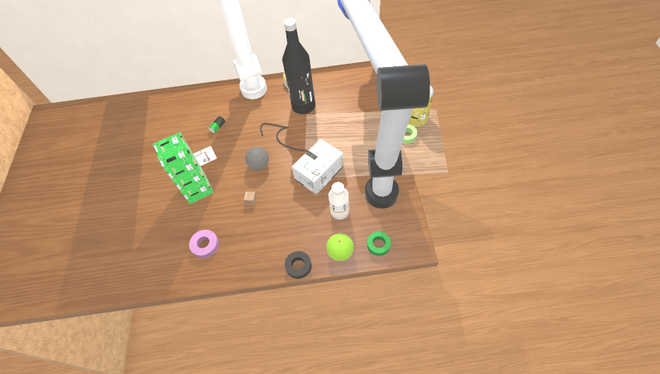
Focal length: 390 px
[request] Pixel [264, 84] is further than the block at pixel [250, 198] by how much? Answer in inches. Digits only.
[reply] 8.5
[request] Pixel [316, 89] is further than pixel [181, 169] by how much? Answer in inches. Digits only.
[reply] 12.6
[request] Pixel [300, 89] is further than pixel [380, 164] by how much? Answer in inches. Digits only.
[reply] 10.4
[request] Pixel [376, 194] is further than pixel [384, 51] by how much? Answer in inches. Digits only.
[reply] 14.4
